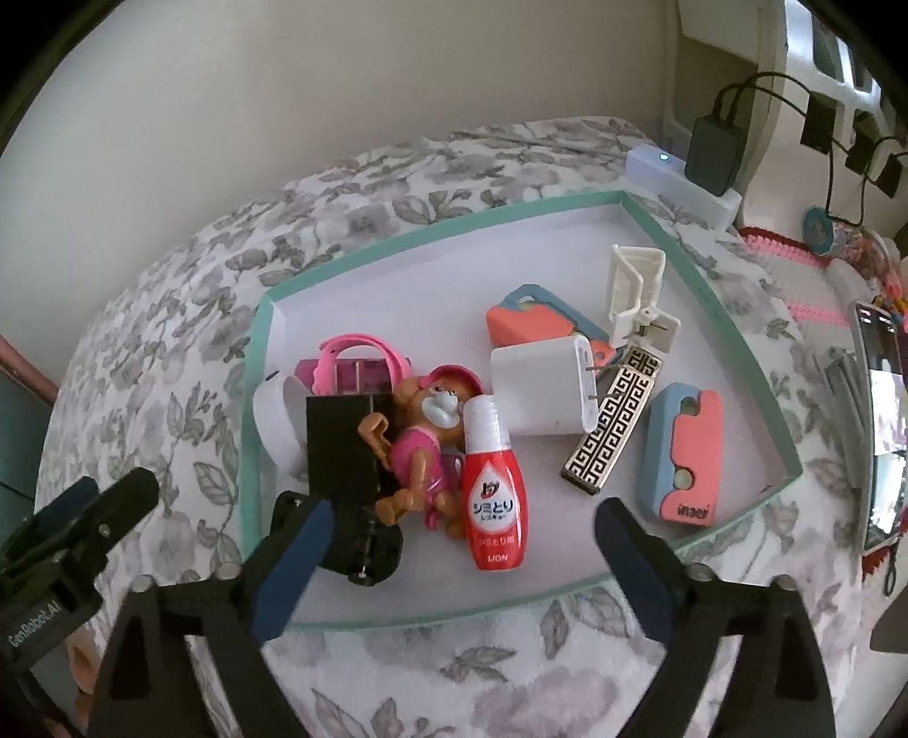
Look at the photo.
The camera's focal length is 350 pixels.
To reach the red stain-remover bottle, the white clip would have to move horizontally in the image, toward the left.
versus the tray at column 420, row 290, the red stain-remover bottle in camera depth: closer
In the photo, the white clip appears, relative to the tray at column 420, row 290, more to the right.
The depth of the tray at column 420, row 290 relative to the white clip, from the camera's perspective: farther.
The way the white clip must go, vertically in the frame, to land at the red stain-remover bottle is down.
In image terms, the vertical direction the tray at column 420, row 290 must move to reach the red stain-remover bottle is down.
